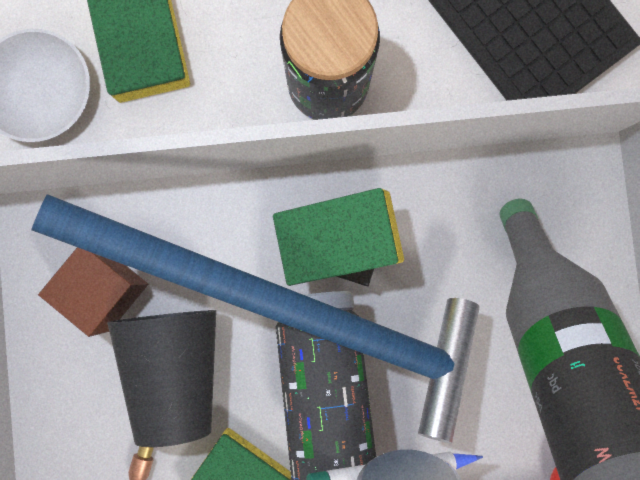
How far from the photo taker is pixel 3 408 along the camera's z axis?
0.574 m

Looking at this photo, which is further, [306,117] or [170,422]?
[306,117]

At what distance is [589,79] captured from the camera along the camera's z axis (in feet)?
1.939

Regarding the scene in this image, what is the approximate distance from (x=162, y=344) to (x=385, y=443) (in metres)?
0.223

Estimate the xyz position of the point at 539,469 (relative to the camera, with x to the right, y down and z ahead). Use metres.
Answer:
(0.197, 0.206, 0.582)

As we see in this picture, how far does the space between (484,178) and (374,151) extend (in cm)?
10.8

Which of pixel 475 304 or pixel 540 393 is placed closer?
pixel 540 393

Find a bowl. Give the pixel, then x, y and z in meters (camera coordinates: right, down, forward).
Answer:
(40, 85), at (-0.259, -0.143, 0.602)

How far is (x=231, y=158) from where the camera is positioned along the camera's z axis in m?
0.541

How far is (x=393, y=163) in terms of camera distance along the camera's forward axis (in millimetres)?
598

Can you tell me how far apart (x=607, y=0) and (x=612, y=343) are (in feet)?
1.125

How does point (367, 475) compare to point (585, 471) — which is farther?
point (367, 475)

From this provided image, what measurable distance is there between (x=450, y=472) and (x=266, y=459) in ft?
0.601

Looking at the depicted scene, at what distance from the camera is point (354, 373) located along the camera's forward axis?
49.1 centimetres

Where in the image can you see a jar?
(324, 398)

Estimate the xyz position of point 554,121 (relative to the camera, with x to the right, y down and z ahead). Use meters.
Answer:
(0.189, -0.096, 0.524)

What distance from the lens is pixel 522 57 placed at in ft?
1.934

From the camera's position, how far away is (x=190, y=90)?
606 millimetres

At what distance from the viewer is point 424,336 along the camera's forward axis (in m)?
0.589
